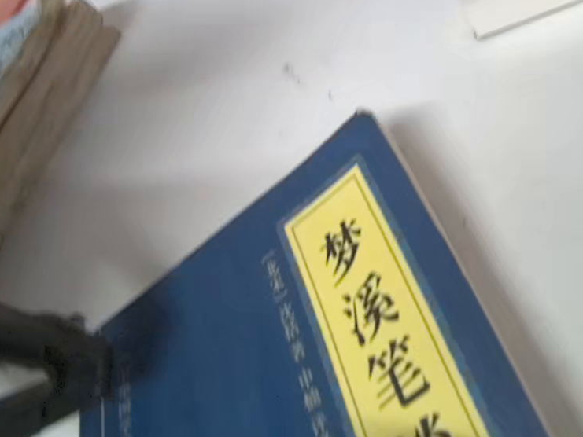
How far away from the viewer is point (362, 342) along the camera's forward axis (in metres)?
0.12

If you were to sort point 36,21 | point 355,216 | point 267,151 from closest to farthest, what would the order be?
point 355,216 → point 267,151 → point 36,21

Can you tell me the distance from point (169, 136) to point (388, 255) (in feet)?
0.43

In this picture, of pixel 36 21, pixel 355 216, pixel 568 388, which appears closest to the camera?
pixel 568 388

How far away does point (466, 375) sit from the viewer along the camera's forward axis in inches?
3.94

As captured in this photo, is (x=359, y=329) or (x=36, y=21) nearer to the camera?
(x=359, y=329)

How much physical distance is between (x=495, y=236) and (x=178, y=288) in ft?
0.29

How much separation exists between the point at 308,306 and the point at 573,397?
0.06m

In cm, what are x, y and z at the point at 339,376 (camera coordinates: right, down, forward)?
(1.1, 3.1, 11.8)

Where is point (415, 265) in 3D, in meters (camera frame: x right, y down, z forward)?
(0.028, 0.010, 0.115)

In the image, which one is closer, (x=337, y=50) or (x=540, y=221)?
(x=540, y=221)

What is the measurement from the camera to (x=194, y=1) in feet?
0.89

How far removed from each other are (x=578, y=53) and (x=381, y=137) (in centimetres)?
5.8

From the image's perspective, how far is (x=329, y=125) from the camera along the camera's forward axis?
0.560 feet

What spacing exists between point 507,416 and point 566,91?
0.256 ft

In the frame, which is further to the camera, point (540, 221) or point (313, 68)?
point (313, 68)

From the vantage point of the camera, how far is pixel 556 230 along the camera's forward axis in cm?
11.2

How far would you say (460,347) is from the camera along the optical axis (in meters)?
0.10

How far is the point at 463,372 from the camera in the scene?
10.1 cm

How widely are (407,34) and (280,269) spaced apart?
3.40 inches

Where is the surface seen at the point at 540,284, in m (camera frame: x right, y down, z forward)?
(0.055, 0.014, 0.111)

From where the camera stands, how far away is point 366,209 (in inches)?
5.08

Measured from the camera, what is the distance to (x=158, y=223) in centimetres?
20.2
